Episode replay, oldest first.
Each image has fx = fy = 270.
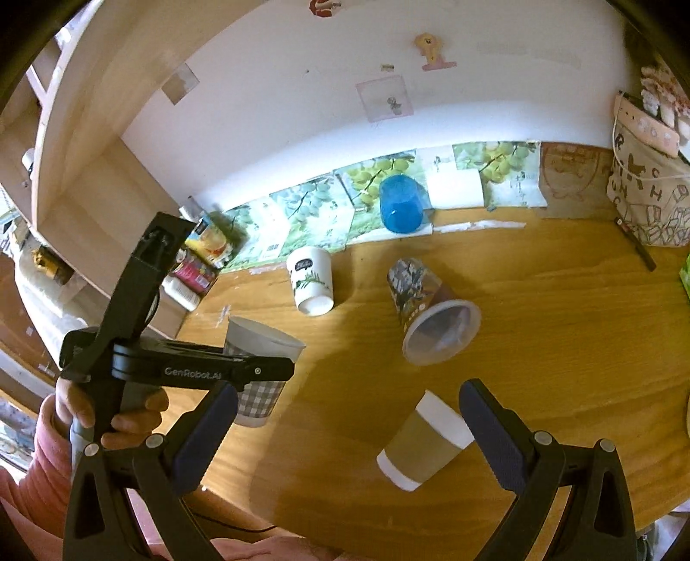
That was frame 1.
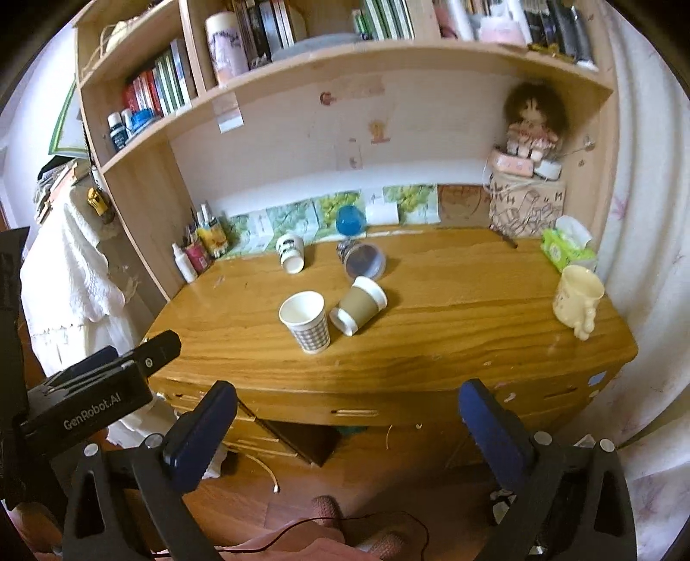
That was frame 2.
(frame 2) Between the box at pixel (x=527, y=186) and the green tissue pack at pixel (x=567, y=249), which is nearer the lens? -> The green tissue pack.
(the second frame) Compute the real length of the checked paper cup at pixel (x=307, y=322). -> 10.0 cm.
